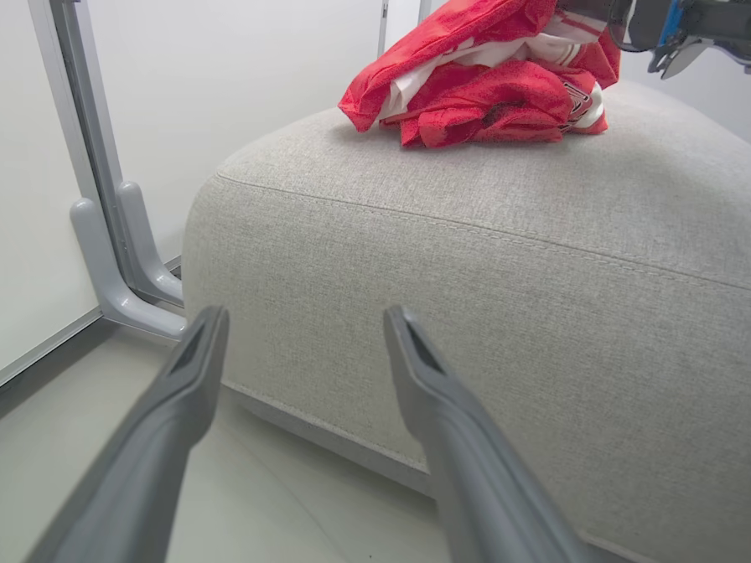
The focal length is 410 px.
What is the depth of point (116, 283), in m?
0.633
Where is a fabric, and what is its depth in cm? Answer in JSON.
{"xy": [495, 74], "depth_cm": 29.8}
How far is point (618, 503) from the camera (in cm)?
27.8
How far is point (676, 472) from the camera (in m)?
0.248
